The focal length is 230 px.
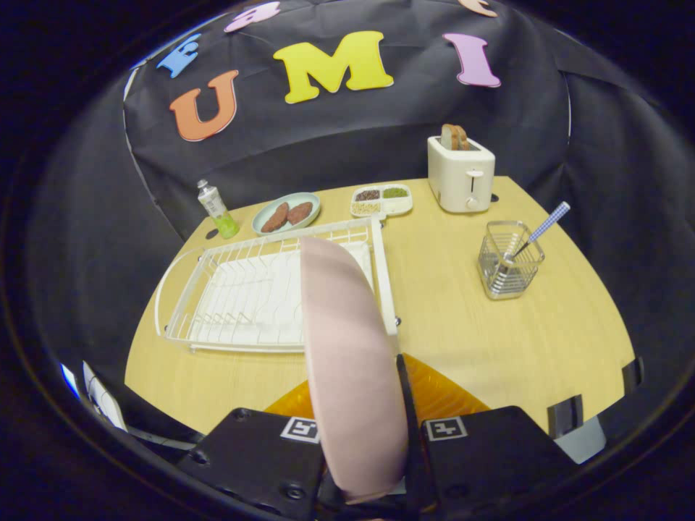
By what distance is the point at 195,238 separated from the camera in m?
0.722

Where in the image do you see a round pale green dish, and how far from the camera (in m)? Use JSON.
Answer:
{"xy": [285, 212], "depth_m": 0.649}

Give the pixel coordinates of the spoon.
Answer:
[534,236]

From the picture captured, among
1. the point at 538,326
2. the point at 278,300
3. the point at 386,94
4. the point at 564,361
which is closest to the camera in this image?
the point at 564,361

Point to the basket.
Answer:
[508,260]

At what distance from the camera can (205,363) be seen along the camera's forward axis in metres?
0.326

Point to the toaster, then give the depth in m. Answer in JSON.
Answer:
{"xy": [460, 176], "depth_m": 0.421}

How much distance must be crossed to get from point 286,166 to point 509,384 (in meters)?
0.877

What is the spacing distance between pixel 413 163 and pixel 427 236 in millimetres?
409

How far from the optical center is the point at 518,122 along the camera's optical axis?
1.690 ft

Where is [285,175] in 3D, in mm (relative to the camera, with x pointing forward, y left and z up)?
(758, 228, 343)

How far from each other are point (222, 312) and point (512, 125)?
1.070 metres

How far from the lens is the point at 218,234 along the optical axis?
685 mm

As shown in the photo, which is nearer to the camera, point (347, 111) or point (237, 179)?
point (347, 111)

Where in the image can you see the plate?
[342,362]

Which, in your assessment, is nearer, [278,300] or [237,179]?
[278,300]

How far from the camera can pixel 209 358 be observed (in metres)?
0.334

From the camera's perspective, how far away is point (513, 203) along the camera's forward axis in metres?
0.522

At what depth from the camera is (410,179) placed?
0.757 m

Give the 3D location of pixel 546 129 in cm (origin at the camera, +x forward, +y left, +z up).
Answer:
(48.6, -73.1, 60.2)

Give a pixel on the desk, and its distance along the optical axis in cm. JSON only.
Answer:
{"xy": [488, 326], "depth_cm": 27.7}

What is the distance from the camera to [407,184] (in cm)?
69.7

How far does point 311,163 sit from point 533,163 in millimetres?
863
